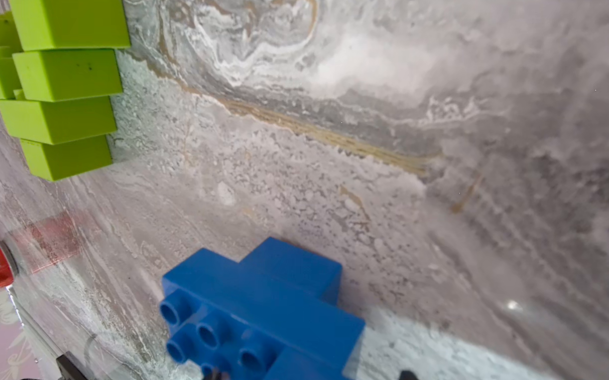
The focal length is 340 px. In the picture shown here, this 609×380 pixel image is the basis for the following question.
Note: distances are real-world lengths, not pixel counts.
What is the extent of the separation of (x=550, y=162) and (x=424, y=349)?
6.7cm

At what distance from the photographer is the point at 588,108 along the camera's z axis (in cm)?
7.0

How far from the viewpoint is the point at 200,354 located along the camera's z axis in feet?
0.369

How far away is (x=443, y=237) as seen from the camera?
96mm

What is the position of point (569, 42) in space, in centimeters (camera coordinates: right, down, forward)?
(5.3, -2.7, 6.8)

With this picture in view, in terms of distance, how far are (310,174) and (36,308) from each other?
1.851ft

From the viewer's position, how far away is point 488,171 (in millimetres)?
84

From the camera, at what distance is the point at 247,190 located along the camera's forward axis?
0.453 feet

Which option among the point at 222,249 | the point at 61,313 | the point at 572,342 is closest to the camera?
the point at 572,342

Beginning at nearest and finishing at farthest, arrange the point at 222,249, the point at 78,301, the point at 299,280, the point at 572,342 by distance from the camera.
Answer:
the point at 572,342, the point at 299,280, the point at 222,249, the point at 78,301

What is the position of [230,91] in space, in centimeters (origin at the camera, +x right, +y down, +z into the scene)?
(-2.8, -3.4, 12.7)

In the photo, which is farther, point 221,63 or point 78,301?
point 78,301

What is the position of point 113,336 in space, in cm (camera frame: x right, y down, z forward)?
(-17.7, 12.6, 30.8)

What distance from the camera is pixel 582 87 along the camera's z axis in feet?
0.228

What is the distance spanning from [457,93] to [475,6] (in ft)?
0.058

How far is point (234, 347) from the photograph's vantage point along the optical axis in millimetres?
104

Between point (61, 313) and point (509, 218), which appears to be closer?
point (509, 218)

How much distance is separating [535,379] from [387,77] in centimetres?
8.8

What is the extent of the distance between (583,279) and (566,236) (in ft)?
0.034

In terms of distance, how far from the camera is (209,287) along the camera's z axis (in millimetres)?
110

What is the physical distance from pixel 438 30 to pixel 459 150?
28 millimetres

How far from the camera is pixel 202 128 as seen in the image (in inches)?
5.63

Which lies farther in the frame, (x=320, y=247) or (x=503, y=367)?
(x=320, y=247)
